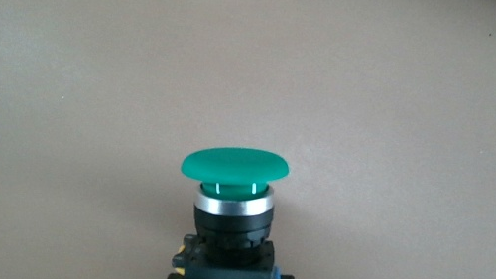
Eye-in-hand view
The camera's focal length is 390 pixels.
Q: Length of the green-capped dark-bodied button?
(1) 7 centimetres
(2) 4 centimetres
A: (2)
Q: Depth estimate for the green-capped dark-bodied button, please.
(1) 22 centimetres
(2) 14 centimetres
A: (2)
